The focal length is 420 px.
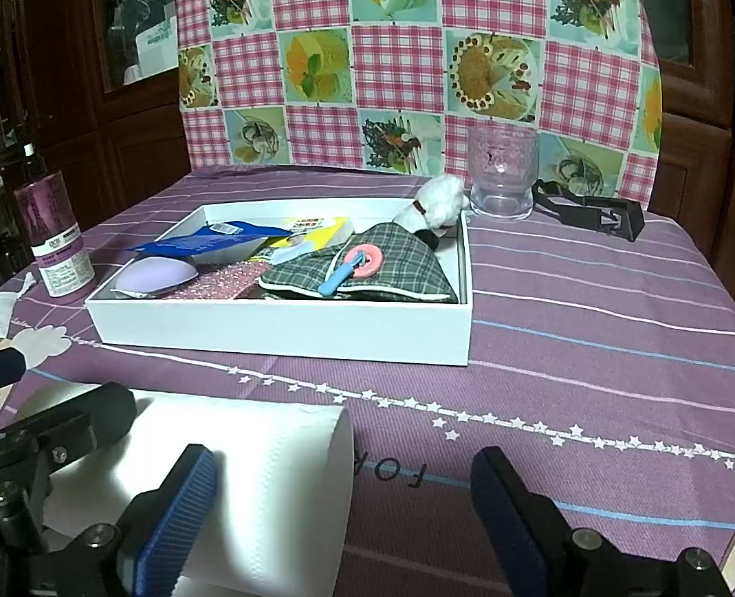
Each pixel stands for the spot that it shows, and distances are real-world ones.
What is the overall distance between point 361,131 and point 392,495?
53.7cm

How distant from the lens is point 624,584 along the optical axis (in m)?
0.051

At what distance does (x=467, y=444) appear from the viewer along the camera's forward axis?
0.620 ft

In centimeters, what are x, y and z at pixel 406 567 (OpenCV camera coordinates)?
(1.6, 10.0, 13.5)

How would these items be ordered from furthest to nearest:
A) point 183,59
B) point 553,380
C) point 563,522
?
point 183,59 → point 553,380 → point 563,522

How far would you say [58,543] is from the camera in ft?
0.400

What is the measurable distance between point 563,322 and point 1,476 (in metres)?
0.306

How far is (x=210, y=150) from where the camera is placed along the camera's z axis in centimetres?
70.5

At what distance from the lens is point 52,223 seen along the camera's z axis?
12.52 inches

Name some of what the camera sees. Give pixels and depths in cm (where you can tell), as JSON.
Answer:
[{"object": "glass cup", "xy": [505, 170]}, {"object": "black clip", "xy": [595, 214], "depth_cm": 40.8}]

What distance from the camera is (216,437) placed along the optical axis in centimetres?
12.3

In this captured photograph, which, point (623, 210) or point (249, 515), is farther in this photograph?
point (623, 210)

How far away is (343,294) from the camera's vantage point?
0.805 ft

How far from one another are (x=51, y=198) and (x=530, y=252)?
17.78 inches

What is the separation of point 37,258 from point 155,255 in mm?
158

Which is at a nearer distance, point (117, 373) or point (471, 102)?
point (117, 373)

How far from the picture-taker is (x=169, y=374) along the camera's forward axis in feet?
0.808

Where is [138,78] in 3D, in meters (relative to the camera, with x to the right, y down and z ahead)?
(-0.484, -0.498, 0.737)
